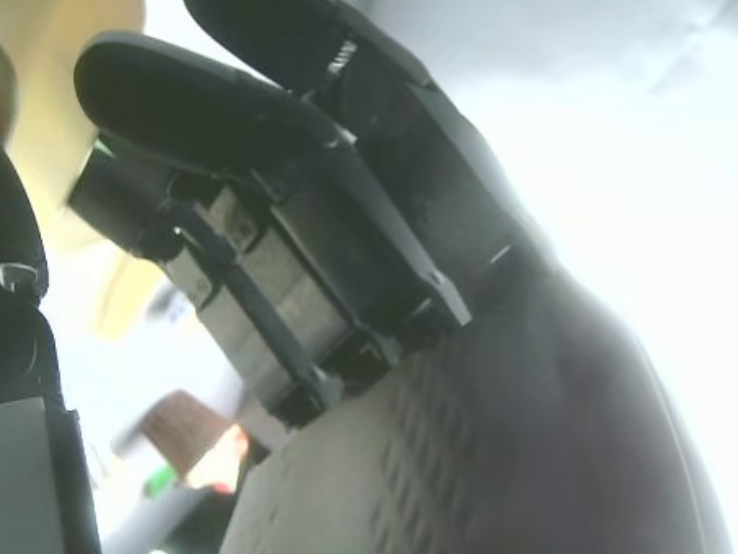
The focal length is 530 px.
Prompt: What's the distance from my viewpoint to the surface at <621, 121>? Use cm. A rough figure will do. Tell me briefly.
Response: That's 22cm.

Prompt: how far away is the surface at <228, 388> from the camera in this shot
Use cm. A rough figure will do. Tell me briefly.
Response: Maybe 53cm.

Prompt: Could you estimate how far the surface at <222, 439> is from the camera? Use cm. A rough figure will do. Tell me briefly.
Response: 39cm.

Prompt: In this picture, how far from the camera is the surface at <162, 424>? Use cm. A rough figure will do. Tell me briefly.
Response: Maybe 40cm.

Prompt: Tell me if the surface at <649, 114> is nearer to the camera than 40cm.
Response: Yes.

